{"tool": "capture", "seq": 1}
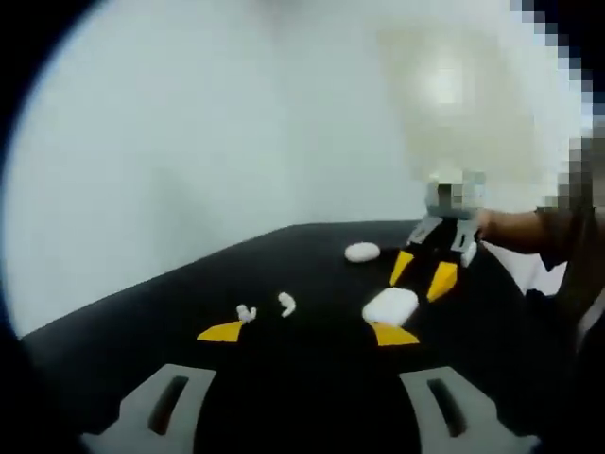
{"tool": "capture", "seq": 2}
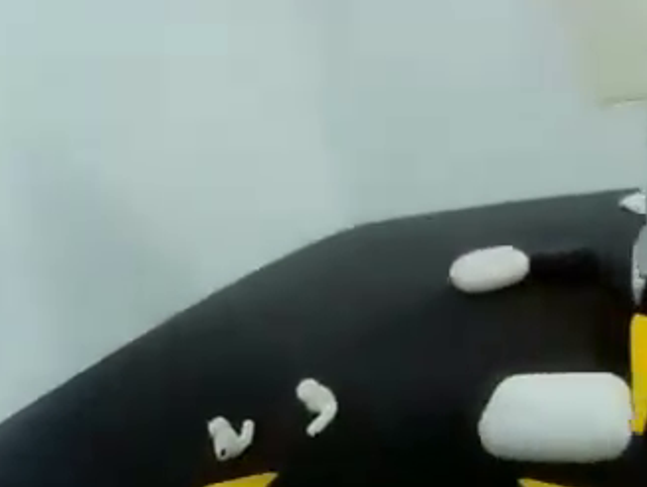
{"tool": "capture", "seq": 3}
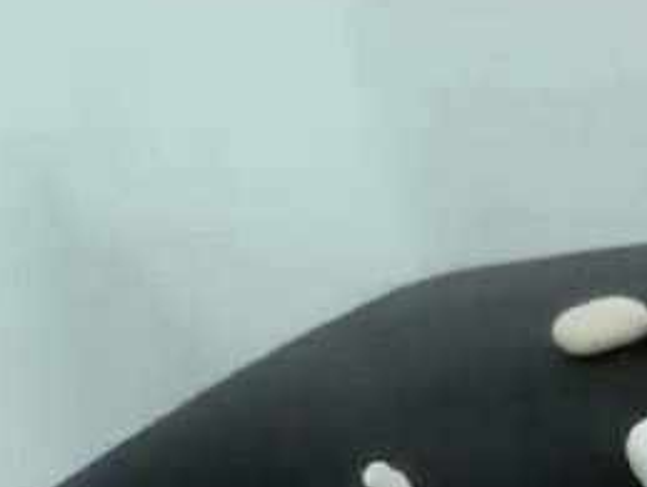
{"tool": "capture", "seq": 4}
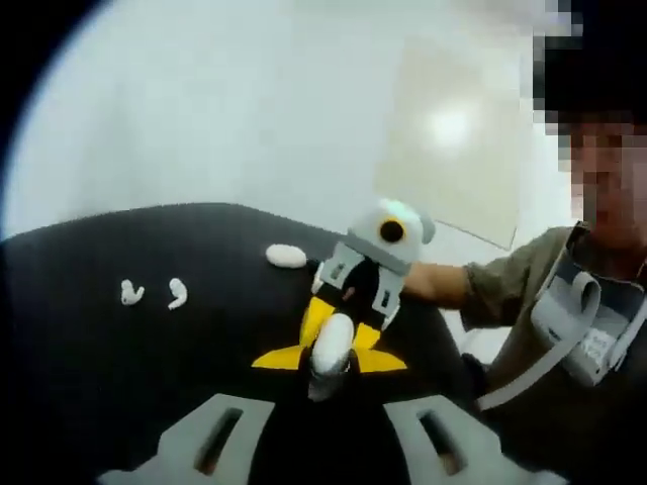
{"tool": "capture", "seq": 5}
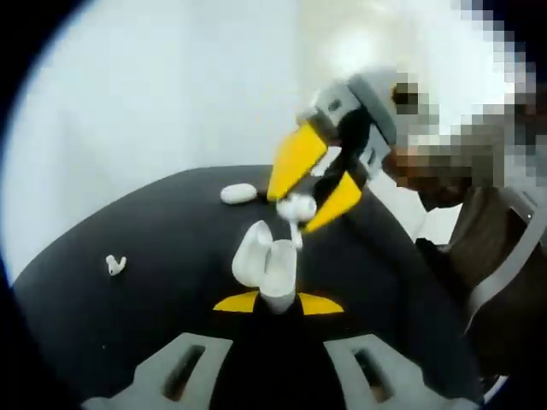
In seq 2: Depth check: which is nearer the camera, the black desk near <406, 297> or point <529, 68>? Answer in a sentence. The nearer one is the black desk near <406, 297>.
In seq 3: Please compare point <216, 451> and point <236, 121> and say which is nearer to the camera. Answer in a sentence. The closer one is point <216, 451>.
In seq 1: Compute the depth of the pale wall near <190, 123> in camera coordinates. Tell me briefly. Depth: 0.444 meters.
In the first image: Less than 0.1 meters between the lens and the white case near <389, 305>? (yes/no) No
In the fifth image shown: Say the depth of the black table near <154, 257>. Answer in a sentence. Its depth is about 0.164 meters.
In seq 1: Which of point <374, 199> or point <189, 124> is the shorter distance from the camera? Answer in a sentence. Pretty sure it's point <189, 124>.
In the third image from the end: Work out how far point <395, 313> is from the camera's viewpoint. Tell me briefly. Looks like 0.621 meters.
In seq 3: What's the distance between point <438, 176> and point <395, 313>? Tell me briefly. 0.269 meters
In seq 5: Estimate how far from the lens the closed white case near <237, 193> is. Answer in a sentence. It's 0.297 meters away.
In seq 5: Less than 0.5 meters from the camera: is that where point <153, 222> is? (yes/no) Yes
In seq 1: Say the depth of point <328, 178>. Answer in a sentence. I'd estimate 0.762 meters.
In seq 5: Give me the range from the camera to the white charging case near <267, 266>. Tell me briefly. Around 0.110 meters.
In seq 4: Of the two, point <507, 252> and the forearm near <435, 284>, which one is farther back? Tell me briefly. Looks like point <507, 252>.
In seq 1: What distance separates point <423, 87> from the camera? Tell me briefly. Maybe 0.494 meters.
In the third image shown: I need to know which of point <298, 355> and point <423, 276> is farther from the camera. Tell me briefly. Point <423, 276>, I'd say.
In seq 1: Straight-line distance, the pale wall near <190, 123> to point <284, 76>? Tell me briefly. Around 0.534 meters, point to point.
